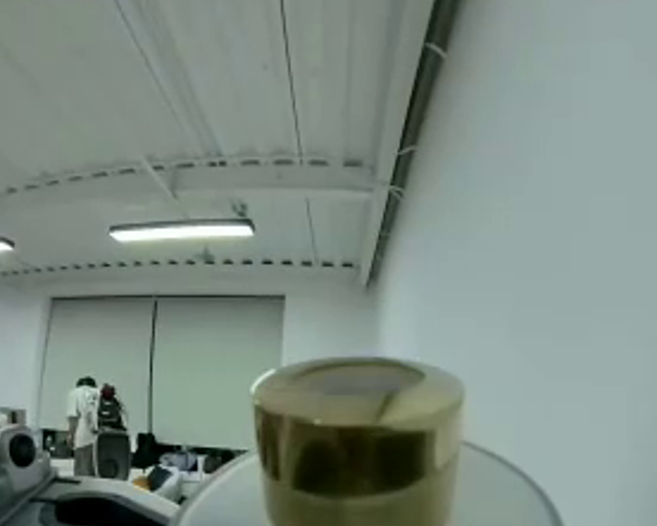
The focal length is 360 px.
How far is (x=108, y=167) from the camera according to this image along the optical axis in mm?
2738

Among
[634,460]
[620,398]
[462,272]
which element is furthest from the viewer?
[462,272]

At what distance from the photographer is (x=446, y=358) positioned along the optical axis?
1.186 metres

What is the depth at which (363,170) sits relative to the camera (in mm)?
2705

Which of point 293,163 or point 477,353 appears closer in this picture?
point 477,353

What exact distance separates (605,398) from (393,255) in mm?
2589

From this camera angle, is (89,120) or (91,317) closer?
(89,120)

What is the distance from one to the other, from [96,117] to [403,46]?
1.932 m

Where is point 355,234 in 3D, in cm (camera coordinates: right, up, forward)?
(27.3, 29.2, 373.3)

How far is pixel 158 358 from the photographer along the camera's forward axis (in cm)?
450.0

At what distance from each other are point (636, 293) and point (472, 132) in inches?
35.88

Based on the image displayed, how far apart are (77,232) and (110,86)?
2401 mm

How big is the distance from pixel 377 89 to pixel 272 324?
3.171 m

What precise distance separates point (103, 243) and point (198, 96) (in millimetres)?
2784

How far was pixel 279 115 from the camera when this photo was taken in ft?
7.546

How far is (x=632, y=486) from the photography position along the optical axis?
0.931ft

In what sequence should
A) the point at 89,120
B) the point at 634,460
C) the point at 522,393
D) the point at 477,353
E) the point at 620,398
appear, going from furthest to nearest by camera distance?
the point at 89,120
the point at 477,353
the point at 522,393
the point at 620,398
the point at 634,460

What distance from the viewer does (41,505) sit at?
135 mm

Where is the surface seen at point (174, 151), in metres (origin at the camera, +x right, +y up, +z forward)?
(-1.085, 0.833, 2.612)

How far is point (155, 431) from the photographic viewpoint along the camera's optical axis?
4.151m

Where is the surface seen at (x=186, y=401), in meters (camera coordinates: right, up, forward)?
(-1.862, -1.672, 4.265)

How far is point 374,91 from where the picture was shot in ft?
6.784

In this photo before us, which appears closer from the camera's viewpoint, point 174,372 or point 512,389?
point 512,389
